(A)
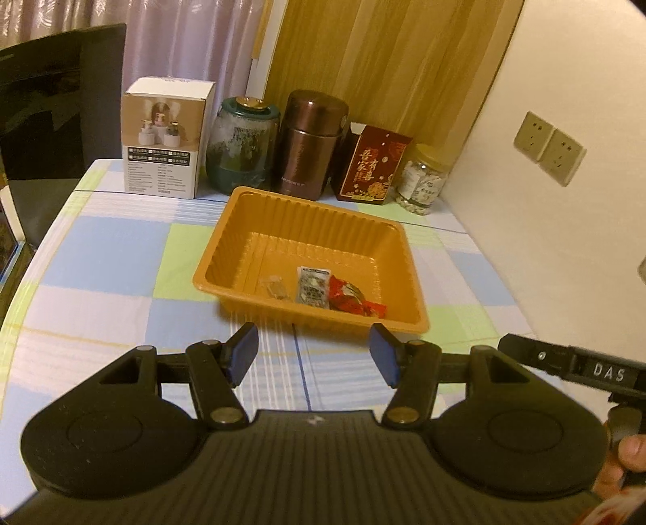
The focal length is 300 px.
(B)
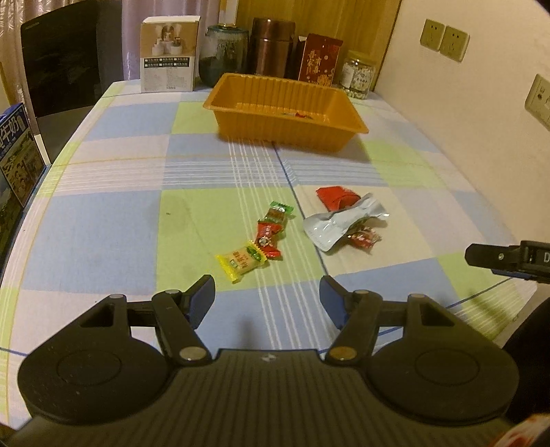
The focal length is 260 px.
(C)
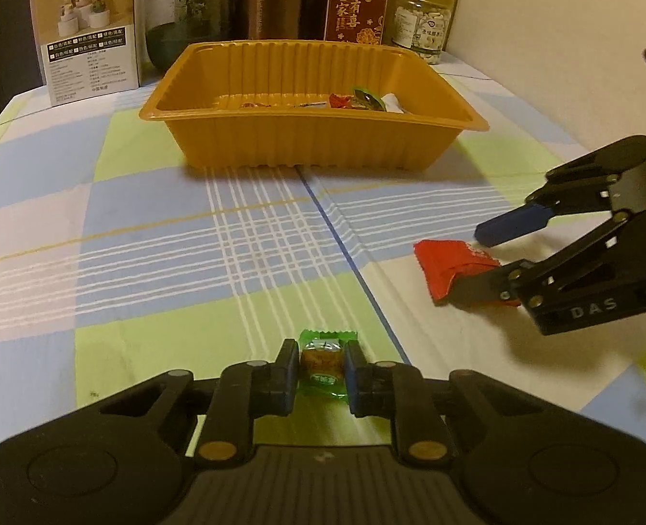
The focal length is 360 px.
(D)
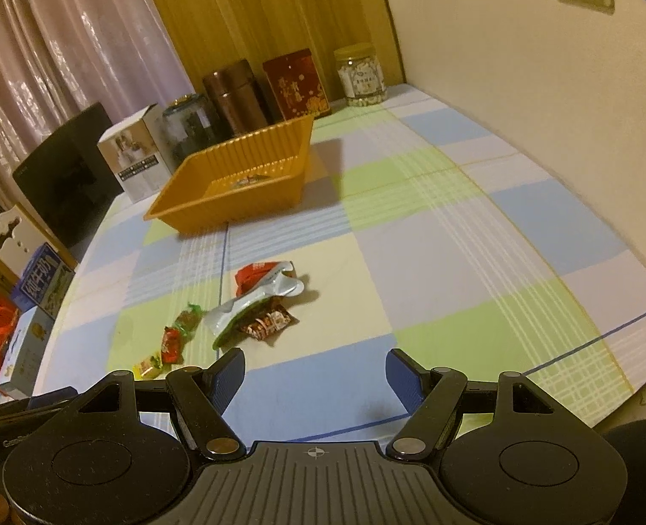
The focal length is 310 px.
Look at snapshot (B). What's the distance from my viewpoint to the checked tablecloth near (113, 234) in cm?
25.7 cm
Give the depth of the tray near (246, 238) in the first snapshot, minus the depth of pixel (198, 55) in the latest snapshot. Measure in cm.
-13.1 cm
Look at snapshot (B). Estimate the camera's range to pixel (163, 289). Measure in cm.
22.7 cm
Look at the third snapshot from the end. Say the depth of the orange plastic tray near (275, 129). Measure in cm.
40.7 cm
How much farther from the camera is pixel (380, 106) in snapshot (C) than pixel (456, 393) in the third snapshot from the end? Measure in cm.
31.3 cm
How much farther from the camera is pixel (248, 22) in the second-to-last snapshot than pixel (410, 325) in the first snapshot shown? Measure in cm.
9.4 cm
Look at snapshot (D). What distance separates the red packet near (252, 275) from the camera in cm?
33.7 cm
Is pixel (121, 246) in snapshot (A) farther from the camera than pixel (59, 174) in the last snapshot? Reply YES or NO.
NO
